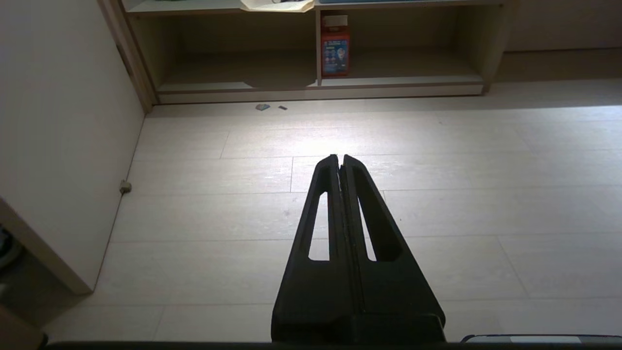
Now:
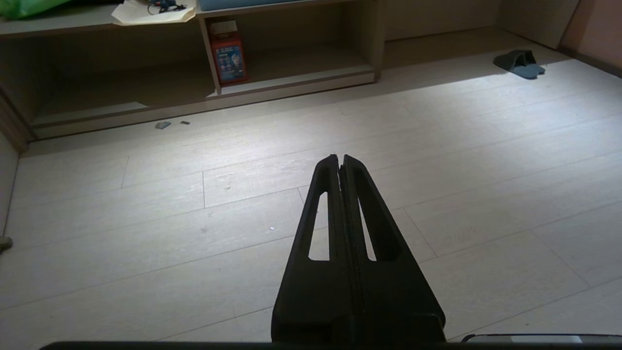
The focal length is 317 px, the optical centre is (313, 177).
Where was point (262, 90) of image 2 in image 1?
[361, 87]
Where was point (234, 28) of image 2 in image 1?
[345, 22]
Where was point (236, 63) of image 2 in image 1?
[340, 57]
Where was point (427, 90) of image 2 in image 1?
[543, 111]
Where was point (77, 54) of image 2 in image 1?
[202, 33]
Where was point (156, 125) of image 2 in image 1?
[257, 106]
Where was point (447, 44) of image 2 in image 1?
[577, 62]
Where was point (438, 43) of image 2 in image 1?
[566, 60]
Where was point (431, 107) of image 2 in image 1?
[546, 131]
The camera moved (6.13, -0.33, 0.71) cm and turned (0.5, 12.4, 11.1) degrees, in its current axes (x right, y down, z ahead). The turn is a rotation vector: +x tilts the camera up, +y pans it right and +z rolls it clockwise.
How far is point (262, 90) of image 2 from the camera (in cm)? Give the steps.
In image 1: (361, 87)
Lens distortion: small
Without the rotation = (361, 87) rotated by (-0.5, -12.4, -11.1) degrees = (275, 89)
Parallax in x = 275 − 262 = 13 px
Pixels from centre = 275 − 313 = -38 px
Depth = (focal length × move right − pixels from centre × move ahead) / parallax = (317 × 6.13 − (-38) × 0.71) / 13 = (1943.21 − (-26.98)) / 13 = 1970.19 / 13 = 151.6 cm
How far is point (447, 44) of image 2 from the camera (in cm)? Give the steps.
In image 1: (577, 62)
Lens distortion: small
Without the rotation = (577, 62) rotated by (-0.5, -12.4, -11.1) degrees = (455, 43)
Parallax in x = 455 − 447 = 8 px, too small to triangulate
Estimated depth ≈ 202.1 cm
